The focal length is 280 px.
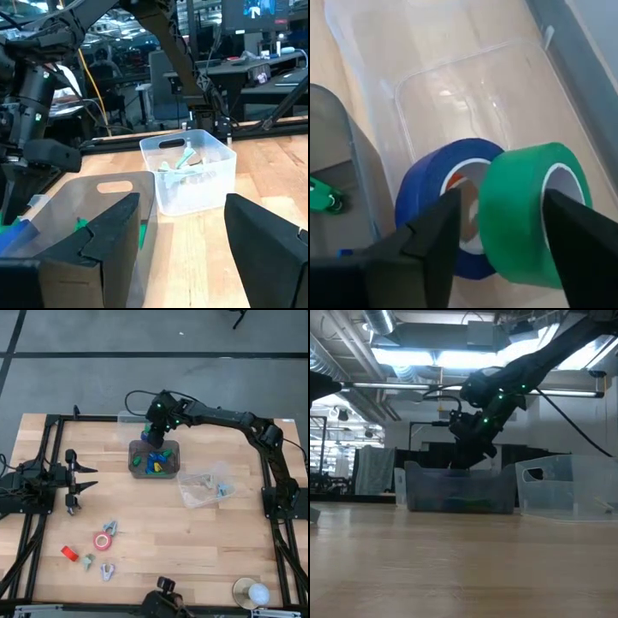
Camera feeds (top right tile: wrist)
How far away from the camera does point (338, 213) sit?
189 millimetres

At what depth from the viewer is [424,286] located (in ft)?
0.200

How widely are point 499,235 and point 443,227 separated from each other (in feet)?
0.130

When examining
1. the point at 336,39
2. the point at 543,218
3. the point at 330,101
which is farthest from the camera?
the point at 336,39

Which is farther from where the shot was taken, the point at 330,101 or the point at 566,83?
the point at 566,83

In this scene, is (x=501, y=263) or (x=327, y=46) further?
(x=327, y=46)

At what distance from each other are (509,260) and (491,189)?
0.028 m

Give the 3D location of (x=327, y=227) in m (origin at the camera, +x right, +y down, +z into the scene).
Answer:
(-0.088, 0.048, 0.187)

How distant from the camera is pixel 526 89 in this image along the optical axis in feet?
0.683

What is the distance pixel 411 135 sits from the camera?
8.04 inches

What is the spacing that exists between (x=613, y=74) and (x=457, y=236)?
0.175m

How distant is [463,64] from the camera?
218mm

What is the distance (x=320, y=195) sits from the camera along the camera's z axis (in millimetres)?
175

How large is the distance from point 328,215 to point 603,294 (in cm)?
17.5

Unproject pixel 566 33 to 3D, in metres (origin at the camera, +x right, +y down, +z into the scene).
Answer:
(0.076, -0.089, 0.205)

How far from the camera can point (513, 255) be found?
10.5 centimetres

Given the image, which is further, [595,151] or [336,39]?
[336,39]

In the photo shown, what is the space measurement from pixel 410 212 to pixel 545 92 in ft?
0.465

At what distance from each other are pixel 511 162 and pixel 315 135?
0.349ft

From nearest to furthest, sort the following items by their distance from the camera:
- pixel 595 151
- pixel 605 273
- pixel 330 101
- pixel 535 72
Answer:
1. pixel 605 273
2. pixel 330 101
3. pixel 595 151
4. pixel 535 72

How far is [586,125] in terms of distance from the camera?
7.71 inches

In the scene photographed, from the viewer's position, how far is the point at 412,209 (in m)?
0.112

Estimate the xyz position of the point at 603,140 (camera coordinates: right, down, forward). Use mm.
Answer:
(96, -9, 189)
